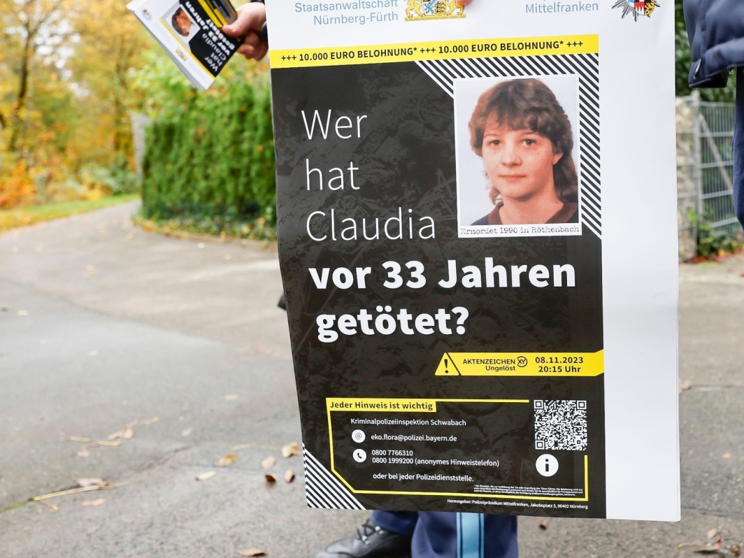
From the camera's point of view, is the woman's portrait photo at (517,156) more than 200 cm away?
No.
I want to know how far the brochure in hand at (189,21) is from the camera. Use a full sentence.
Judging by eye, the brochure in hand at (189,21) is 157 cm from the camera.
What is the direct line distance between the surface at (436,88) and the woman's portrait photo at (517,156)? Use a full sentence.
The 3D distance between the surface at (436,88) and the woman's portrait photo at (517,156) comes to 11 cm.
How far do you reckon the flyer at (482,234) is from the brochure in hand at (189,21)? Use a full sentence.
The actual distance between the flyer at (482,234) and the brochure in hand at (189,21) is close to 59 cm.
Guess how far the flyer at (482,234) is from the lens. Use a full sentence.
The distance from the camera to the flyer at (482,234) comes out to 122 cm.
Give the depth of the surface at (493,177) relative to the camera. Use a full sentence.
The distance from the camera to the surface at (493,177) is 122 cm.
Checking: how far is the surface at (436,88) from my camera right now? Use a full sentence.
The distance between the lens and the surface at (436,88) is 121 cm.
